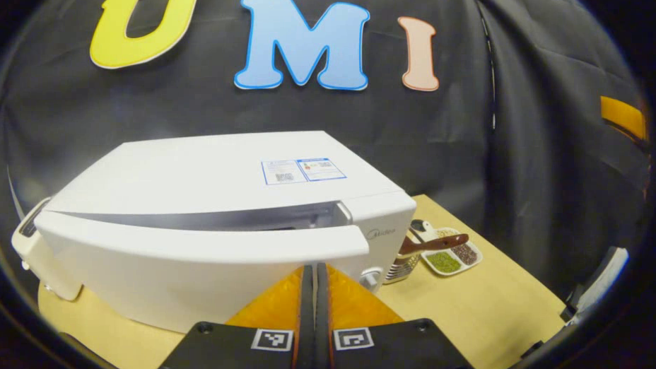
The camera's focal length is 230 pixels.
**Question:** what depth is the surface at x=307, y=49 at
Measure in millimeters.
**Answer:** about 476 mm

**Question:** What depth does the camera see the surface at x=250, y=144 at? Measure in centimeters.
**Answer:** about 34.1 cm

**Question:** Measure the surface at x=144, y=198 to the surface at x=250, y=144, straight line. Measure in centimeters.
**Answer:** about 20.2 cm

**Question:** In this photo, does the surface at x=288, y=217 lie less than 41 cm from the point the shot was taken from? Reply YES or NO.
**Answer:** YES

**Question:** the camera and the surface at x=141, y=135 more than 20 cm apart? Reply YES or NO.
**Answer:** YES

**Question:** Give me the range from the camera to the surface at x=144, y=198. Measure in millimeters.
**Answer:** about 170 mm

